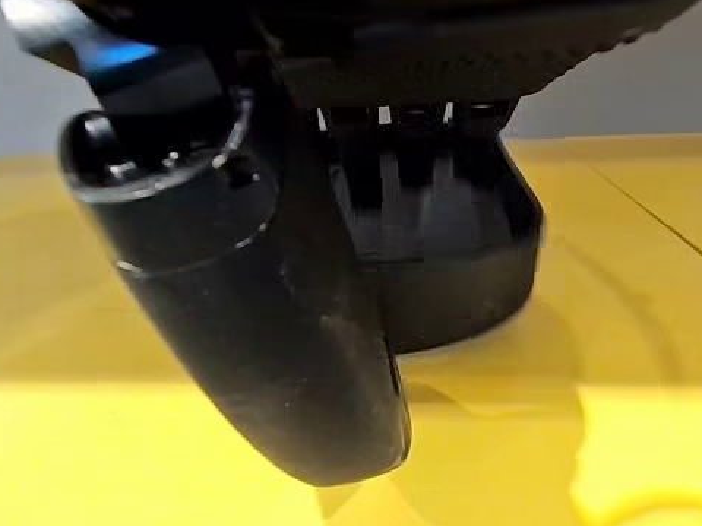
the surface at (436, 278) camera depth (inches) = 4.8
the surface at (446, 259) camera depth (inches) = 4.8
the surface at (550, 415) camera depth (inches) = 5.0
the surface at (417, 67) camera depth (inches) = 2.6
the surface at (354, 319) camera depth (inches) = 2.6
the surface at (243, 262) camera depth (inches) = 2.0
